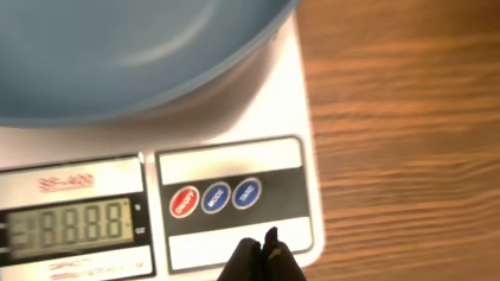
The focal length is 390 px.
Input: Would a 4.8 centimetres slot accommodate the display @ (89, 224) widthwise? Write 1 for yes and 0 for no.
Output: 1
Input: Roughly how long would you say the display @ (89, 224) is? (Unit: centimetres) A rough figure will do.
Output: 5 centimetres
